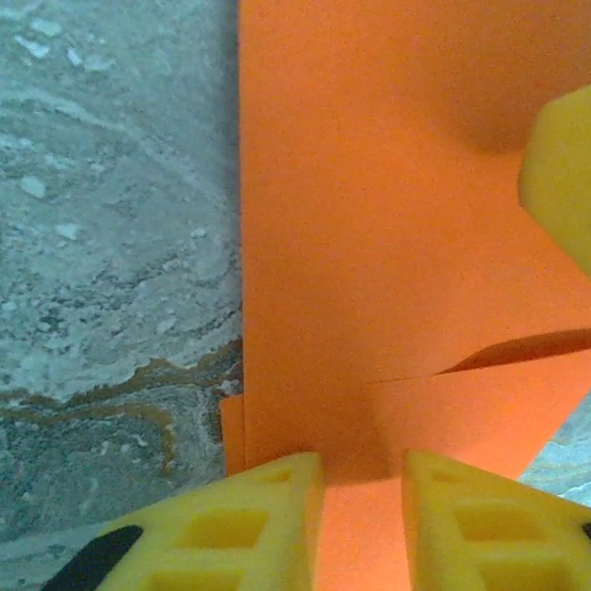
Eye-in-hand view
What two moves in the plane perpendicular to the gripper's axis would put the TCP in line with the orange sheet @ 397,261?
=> 0.3 inches to the right; 1.6 inches up
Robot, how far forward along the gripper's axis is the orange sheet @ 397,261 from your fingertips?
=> 0.5 inches
